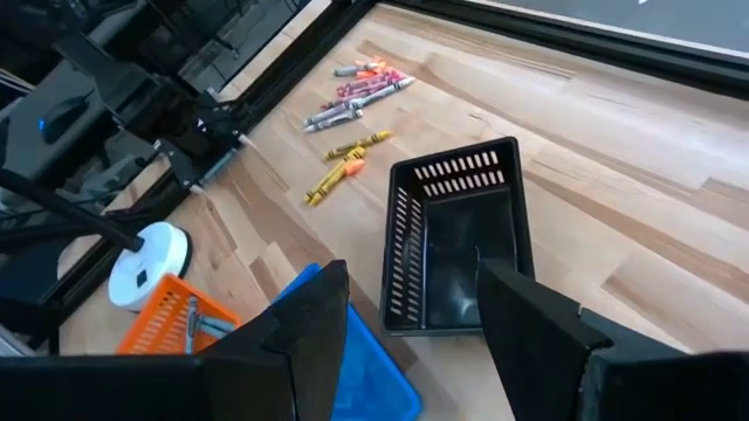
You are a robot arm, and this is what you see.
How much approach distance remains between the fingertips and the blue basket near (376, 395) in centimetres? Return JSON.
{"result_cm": 14.0}
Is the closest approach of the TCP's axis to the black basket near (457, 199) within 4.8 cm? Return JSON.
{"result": false}
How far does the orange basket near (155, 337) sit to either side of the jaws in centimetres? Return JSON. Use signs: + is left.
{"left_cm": 26.7}
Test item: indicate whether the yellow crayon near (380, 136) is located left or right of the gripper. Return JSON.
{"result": "left"}
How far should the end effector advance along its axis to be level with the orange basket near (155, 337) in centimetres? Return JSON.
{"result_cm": 24.9}
